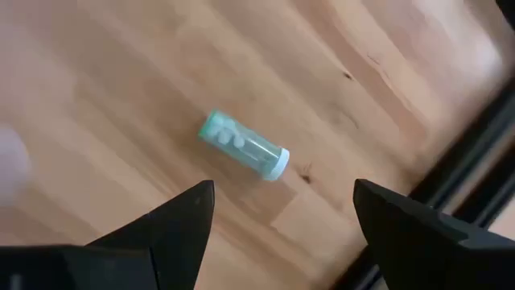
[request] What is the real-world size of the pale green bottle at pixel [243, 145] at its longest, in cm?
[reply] Probably 6.3 cm.
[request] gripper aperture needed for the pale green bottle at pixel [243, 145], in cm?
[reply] Around 2.3 cm, I'd say.
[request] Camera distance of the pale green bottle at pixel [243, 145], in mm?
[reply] That's 177 mm.
